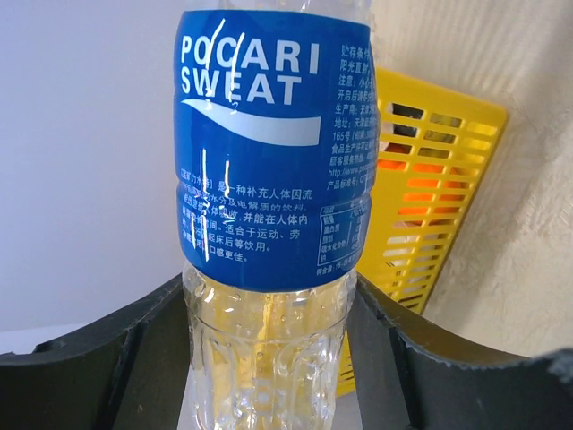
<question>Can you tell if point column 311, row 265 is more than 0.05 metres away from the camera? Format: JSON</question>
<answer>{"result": true}</answer>
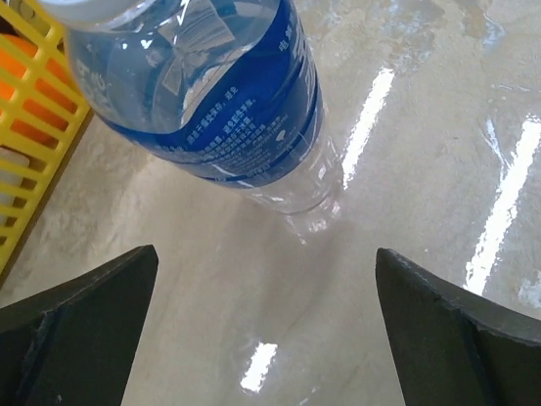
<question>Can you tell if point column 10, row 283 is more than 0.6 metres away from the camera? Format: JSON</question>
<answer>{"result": false}</answer>
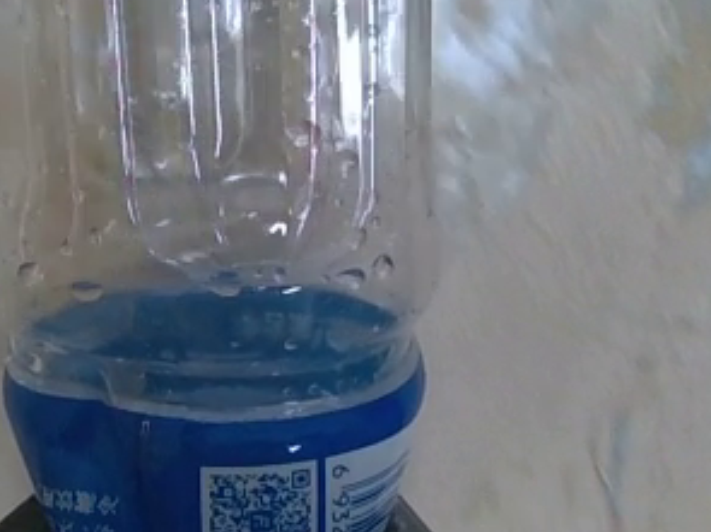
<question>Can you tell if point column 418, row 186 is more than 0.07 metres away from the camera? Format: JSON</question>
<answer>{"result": true}</answer>
